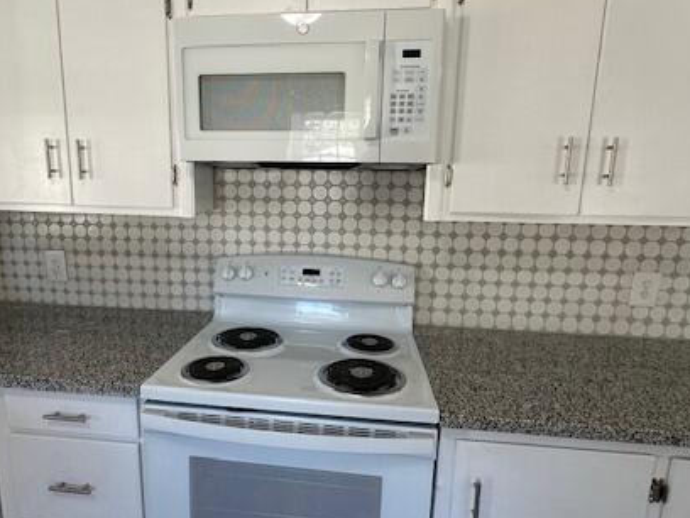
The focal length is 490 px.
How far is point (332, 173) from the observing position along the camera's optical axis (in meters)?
1.79

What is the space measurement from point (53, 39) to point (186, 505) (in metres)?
1.47

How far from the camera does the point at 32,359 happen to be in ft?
4.77

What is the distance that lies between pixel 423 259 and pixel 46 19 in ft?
4.88

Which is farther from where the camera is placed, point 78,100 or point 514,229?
point 514,229

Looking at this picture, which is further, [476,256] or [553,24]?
[476,256]

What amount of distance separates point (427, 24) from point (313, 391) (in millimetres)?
1016

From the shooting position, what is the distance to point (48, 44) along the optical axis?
1465 mm

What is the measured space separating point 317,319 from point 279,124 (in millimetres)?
767

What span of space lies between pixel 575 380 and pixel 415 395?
1.66 ft

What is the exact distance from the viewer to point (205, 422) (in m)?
1.30

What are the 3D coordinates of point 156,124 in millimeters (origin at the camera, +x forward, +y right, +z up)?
(1498, -601, 427)

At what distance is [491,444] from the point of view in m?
1.28

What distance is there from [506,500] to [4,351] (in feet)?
5.14

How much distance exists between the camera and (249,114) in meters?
1.38

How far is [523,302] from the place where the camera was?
1843mm

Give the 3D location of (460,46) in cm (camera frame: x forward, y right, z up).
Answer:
(139, 32, 60)

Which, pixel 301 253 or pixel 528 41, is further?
pixel 301 253

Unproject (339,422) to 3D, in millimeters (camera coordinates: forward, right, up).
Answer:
(1266, -20, -421)

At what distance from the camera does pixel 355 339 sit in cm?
168

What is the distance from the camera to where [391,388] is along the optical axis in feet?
4.40
